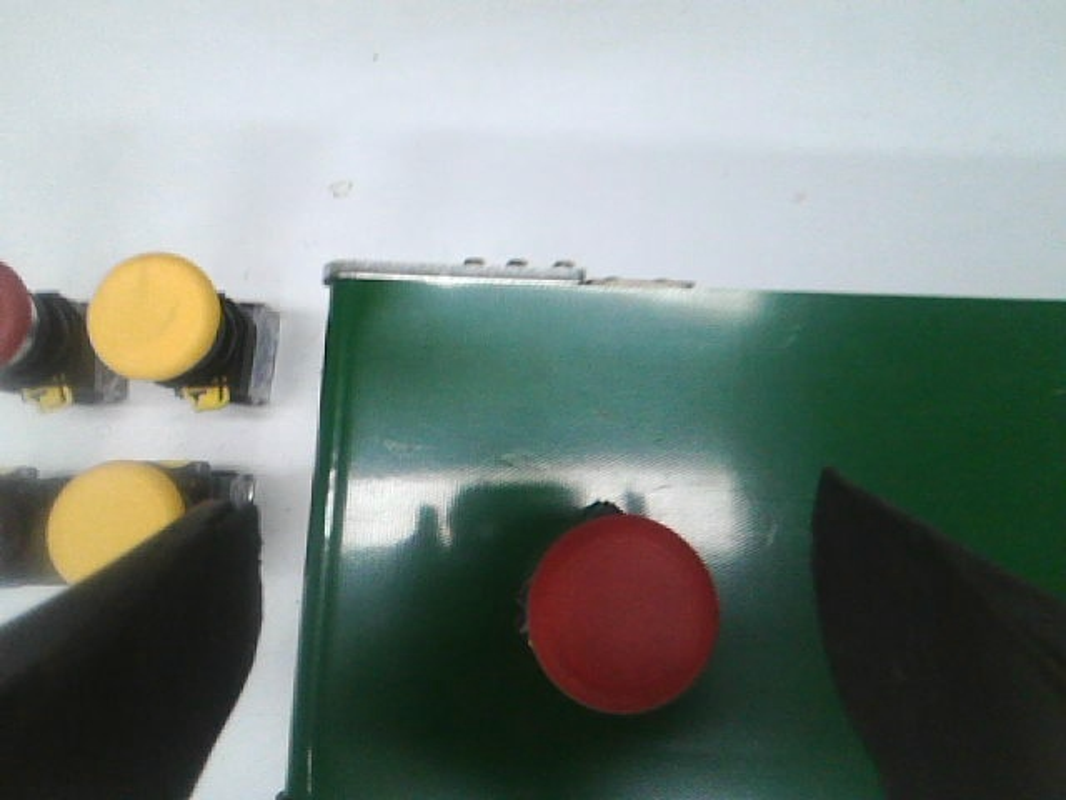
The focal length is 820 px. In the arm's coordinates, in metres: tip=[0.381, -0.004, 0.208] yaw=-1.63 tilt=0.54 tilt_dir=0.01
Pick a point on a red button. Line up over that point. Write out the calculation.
Red button: pixel (620, 612)
Where the gripper would land: (532, 581)
Gap right in the picture ≈ 0.016 m
Gap up in the picture ≈ -0.005 m
Picture right, in the arm's axes = (cos(yaw), sin(yaw)) = (cos(-1.63), sin(-1.63)) = (-0.059, -0.998)
Picture up, in the arm's axes = (-sin(yaw), cos(yaw)) = (0.998, -0.059)
Move = gap right × picture right + gap up × picture up = 0.016 × (-0.059, -0.998) + (-0.005) × (0.998, -0.059) = (-0.006, -0.016) m
New position = tip + move = (0.381, -0.004) + (-0.006, -0.016) = (0.375, -0.020) m
Length of the move = √((-0.006)² + (-0.016)²) = 0.017 m
Lined up before moving (within 0.02 m)? 0.017 < 0.02, so yes
